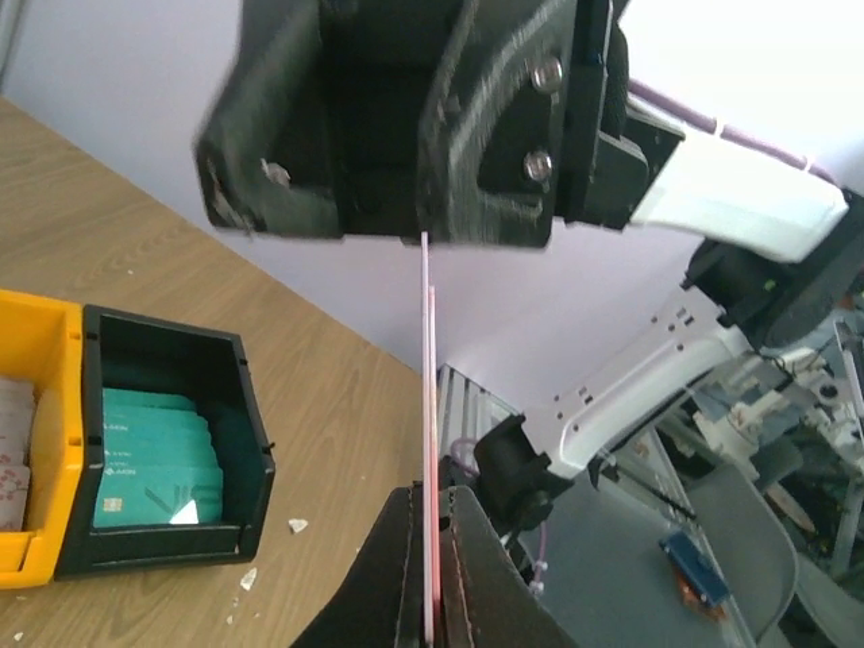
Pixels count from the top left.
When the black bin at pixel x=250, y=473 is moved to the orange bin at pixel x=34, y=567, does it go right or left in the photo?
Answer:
left
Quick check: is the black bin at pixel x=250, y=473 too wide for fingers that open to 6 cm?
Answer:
yep
